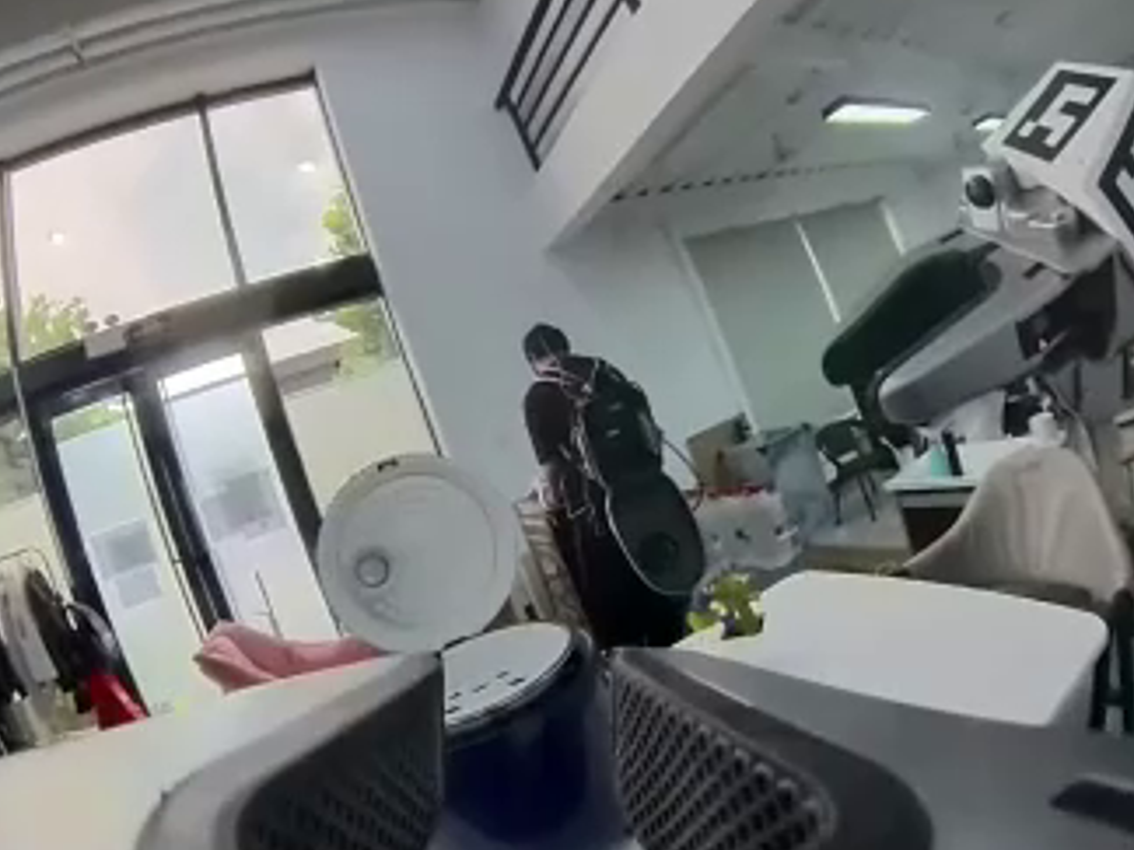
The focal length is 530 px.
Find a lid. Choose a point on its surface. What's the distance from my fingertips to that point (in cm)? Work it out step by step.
Where the fingertips would meet: at (558, 635), depth ≈ 11.0 cm
Lid: at (418, 547), depth ≈ 70.1 cm
Forward = object depth − fingertip depth = 70.1 − 11.0 = 59.1 cm
Right of the fingertips ≈ -15.0 cm
Down from the fingertips ≈ 15.9 cm
Total distance = √(forward² + right² + down²) = √(59.1² + (-15.0)² + 15.9²) = 63.0 cm
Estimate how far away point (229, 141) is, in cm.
349.0
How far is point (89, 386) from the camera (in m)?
2.888
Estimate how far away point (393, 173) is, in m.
3.542
